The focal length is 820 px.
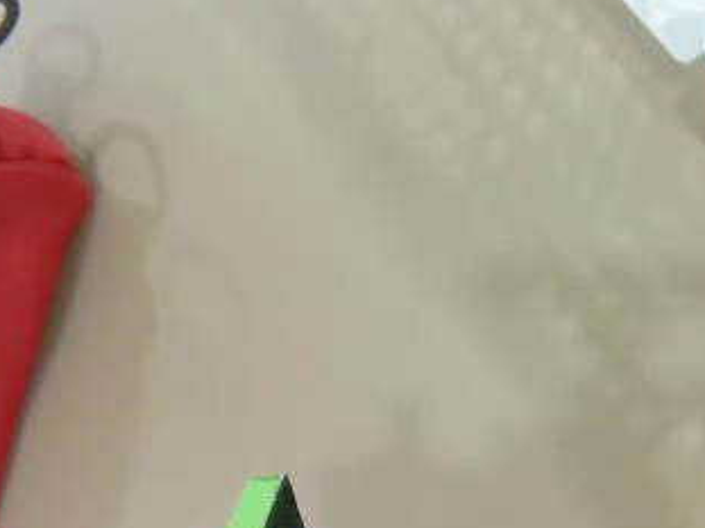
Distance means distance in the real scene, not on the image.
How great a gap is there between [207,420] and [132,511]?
4.9 centimetres

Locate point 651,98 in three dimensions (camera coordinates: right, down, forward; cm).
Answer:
(9.3, -5.2, 24.2)

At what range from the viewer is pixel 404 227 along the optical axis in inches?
10.44

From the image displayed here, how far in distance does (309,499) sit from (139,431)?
7.0cm

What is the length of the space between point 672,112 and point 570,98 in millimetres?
33

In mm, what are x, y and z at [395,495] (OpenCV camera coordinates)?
(13, 74, 258)

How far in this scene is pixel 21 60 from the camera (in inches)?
12.92

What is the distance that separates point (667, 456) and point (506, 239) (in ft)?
0.276

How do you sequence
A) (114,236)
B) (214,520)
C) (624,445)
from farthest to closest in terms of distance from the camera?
1. (114,236)
2. (214,520)
3. (624,445)

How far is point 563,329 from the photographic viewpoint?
0.805ft

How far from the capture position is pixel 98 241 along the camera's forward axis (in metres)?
0.304

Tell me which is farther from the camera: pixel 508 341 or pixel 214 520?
pixel 214 520

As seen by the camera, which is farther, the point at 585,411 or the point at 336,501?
the point at 336,501

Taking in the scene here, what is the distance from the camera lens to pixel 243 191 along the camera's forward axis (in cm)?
28.5

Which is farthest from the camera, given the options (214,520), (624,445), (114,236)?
(114,236)

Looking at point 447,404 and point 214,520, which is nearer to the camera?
point 447,404

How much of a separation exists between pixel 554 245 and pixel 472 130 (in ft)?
0.151

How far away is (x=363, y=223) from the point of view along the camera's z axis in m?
0.270

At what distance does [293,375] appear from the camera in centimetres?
27.3

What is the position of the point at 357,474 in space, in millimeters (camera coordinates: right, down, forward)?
(1, 69, 263)

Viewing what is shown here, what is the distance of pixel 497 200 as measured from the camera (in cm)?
25.6

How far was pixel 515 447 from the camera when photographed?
24.7 cm

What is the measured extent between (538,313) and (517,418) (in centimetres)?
3.3
